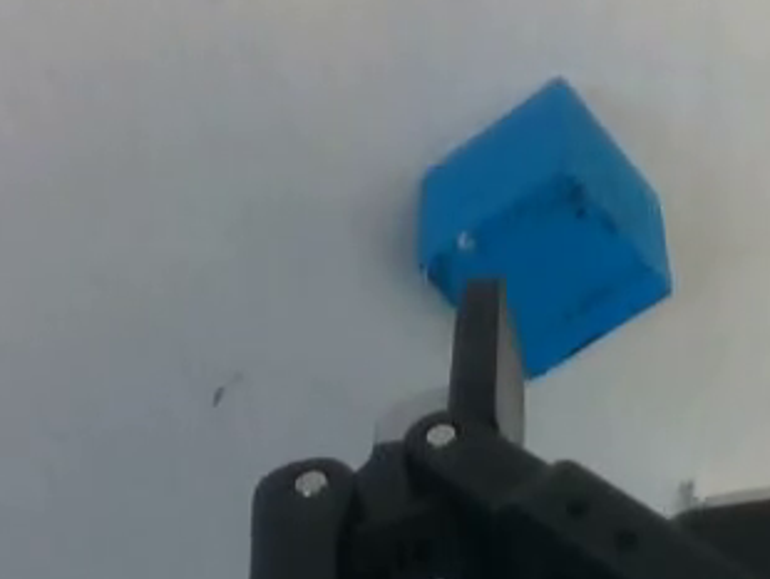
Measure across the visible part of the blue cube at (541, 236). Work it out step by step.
Real span ~ 6.7 cm
Edge pixels: (472, 139), (609, 332)
Span in the image = sqrt((609 - 472)**2 + (332 - 139)**2) = 237 px
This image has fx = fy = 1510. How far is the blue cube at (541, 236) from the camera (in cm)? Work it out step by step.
Distance from the camera = focal length * real span / span in the image = 1510 * 6.7 / 237 = 42.7 cm
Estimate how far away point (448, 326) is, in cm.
47.0
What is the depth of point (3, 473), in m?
0.50
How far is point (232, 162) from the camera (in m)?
0.43
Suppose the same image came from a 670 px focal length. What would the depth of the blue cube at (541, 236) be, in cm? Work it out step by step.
Distance from the camera = focal length * real span / span in the image = 670 * 6.7 / 237 = 18.9 cm
